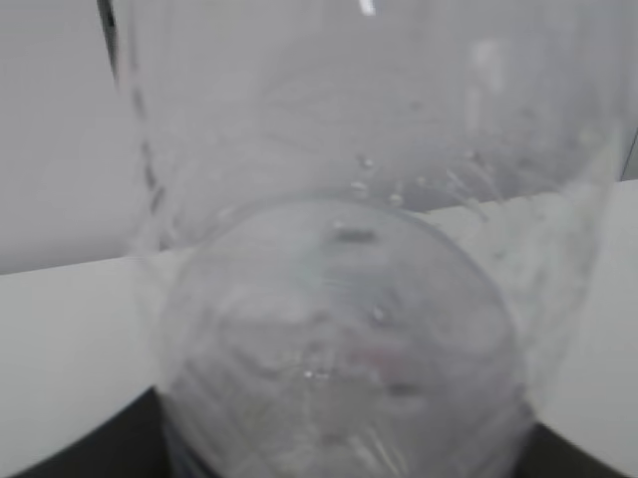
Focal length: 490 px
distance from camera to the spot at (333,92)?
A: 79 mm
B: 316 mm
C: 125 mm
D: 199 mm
B
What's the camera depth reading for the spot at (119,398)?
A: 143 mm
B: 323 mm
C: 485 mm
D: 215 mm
D
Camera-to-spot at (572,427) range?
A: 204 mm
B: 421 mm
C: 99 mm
A
